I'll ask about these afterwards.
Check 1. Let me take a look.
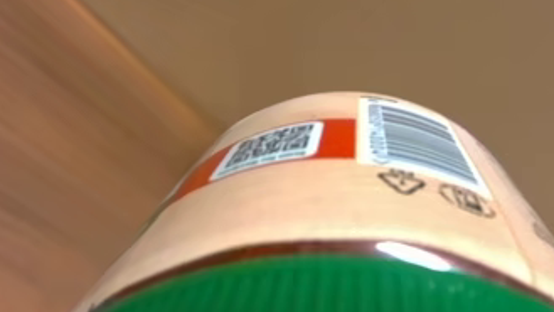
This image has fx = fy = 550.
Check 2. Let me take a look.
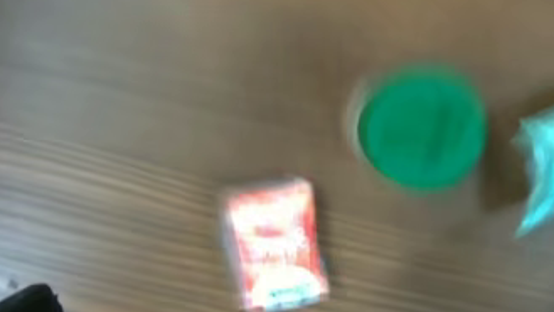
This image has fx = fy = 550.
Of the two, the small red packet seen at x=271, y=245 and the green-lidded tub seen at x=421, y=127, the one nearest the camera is the green-lidded tub.
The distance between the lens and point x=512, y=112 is 0.35 m.
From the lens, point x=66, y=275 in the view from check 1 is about 0.54 m away.
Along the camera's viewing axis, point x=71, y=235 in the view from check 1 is 0.55 m out.
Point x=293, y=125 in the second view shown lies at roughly 0.35 m from the camera.
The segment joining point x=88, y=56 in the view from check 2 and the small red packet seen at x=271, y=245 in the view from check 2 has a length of 0.16 m.
